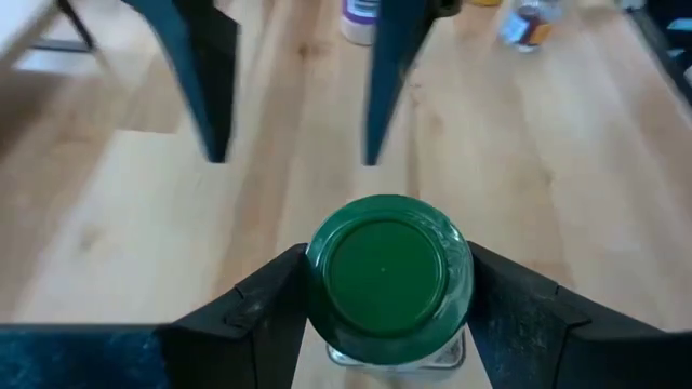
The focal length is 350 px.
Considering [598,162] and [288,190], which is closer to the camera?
[288,190]

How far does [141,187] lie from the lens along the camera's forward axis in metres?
0.23

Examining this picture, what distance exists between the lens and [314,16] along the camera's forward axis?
0.33 metres

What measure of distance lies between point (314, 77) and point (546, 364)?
0.27 metres

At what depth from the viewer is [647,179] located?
249 mm

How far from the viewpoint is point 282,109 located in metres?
0.27

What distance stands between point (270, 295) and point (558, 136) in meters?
0.27

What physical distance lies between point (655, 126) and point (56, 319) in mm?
428

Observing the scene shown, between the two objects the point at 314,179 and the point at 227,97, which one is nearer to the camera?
the point at 227,97

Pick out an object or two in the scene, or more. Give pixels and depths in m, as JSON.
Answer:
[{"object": "green-lidded jar", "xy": [388, 280], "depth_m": 0.086}]

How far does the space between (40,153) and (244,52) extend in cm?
16.6

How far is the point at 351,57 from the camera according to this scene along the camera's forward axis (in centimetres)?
30.4

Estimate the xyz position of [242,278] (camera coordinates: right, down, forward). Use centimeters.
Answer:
(-6.0, 4.6, 19.7)

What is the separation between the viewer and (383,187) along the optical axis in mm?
234

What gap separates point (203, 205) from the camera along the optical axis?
8.66 inches

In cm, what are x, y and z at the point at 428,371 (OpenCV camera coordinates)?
(4.1, 8.9, 17.7)

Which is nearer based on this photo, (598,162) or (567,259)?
(567,259)

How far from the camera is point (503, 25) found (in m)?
0.33
